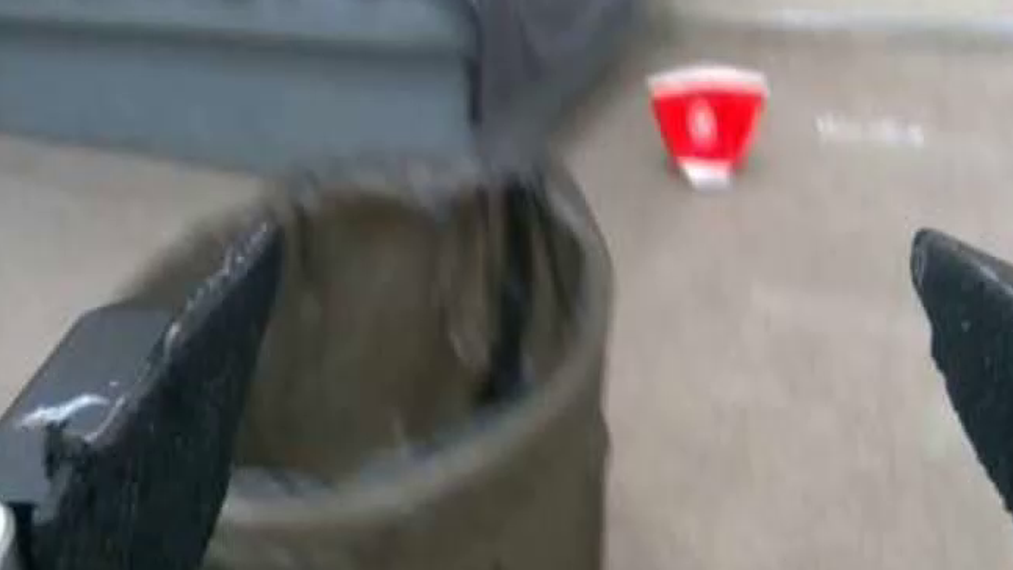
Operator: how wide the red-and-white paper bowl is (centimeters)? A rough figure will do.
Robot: 13
